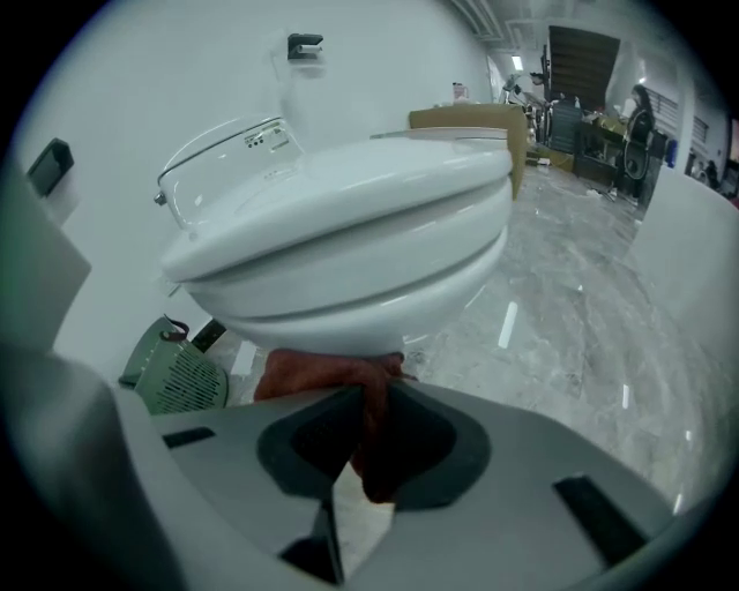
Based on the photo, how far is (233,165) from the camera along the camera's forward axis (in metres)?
0.303

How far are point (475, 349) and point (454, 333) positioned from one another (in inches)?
2.89

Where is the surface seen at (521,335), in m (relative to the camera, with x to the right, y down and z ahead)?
(0.419, 0.117, 0.408)

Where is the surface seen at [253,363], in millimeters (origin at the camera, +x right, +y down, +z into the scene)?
(-456, 255, 546)

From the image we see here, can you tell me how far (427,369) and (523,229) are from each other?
0.902m

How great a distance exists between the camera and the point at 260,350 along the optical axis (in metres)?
0.580

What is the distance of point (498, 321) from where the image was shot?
1.497 ft

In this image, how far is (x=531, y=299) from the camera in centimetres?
46.8

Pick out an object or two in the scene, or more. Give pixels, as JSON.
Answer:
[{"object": "red-brown cloth", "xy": [318, 375]}]

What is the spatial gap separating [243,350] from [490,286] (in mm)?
978

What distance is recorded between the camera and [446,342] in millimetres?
457

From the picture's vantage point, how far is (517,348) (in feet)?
1.278

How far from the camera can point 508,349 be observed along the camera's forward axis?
15.57 inches

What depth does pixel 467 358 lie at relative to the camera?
16.27 inches
